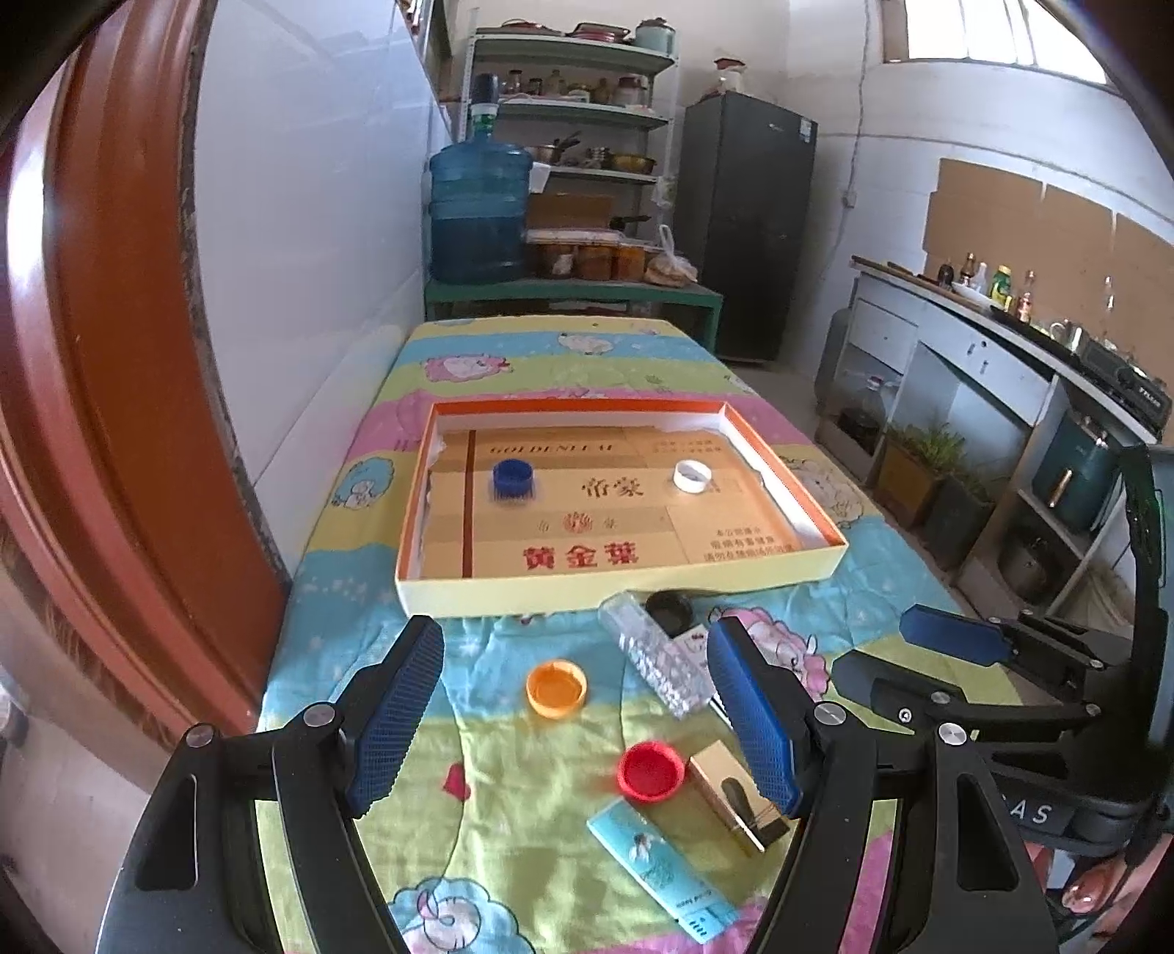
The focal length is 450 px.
If this photo were flipped horizontally, which side of the white plastic bottle cap near (692,475) would the dark-blue plastic bottle cap near (512,478) appear on, right or left?
(A) left
(B) right
-> B
Measuring how far the dark refrigerator is from the dark-blue plastic bottle cap near (512,478), with the tape's end hooked on the dark-blue plastic bottle cap near (512,478), which way does the tape run across the photo: left or right?
(A) left
(B) right
-> B
Suppose the orange plastic bottle cap near (556,687) leans over sideways onto the dark refrigerator. Which side of the orange plastic bottle cap near (556,687) should be propped, left or right, camera's view?
(A) right
(B) left
-> A
Which is safer from a crop that removes the top part of the photo, the dark refrigerator or the white plastic bottle cap near (692,475)?
(A) the dark refrigerator
(B) the white plastic bottle cap
-> B
If this photo were flipped upside down, would the black round lid appear below the flat pale-blue packet near (661,870)?
(A) no
(B) yes
-> B
